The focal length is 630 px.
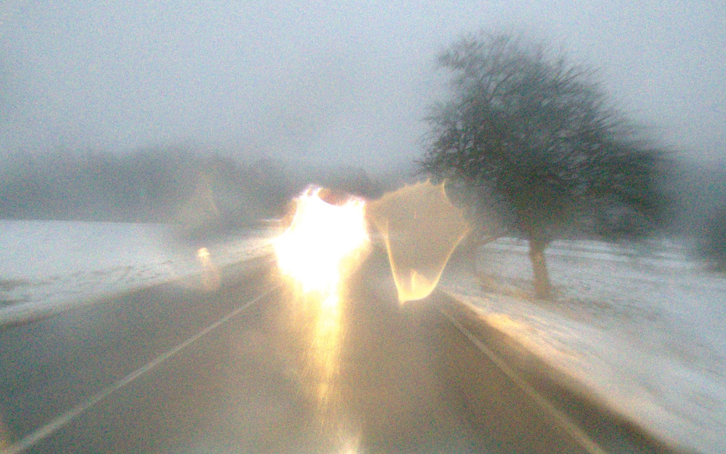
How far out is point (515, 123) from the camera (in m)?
18.3

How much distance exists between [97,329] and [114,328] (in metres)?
0.25

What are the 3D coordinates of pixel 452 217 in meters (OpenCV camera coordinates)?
(4.42, -0.43, 31.35)

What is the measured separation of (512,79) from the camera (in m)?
20.4

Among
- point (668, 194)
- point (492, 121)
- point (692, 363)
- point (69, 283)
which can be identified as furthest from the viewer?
point (69, 283)

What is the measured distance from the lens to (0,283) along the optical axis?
1696 centimetres

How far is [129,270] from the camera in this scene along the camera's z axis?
25115 mm

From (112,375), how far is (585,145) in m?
14.5

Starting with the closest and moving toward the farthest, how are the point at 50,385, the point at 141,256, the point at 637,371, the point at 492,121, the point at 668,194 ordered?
the point at 50,385, the point at 637,371, the point at 668,194, the point at 492,121, the point at 141,256

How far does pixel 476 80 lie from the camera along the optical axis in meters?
20.6

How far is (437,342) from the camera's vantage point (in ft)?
28.7

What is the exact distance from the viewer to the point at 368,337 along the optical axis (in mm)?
9192

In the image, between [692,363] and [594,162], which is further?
[594,162]

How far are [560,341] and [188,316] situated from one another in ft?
21.4

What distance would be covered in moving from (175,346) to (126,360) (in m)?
0.99

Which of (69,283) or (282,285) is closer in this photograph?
(282,285)

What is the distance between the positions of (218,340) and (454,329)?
3644 millimetres

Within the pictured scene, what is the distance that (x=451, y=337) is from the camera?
9.07 meters

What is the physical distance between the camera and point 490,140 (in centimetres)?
2024

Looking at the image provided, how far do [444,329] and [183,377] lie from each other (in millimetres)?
4641

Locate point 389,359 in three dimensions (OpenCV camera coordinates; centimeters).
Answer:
(33, 155, 777)

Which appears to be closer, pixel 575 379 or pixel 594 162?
pixel 575 379

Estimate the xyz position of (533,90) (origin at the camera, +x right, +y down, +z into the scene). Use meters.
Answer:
(5.09, -3.87, 18.85)
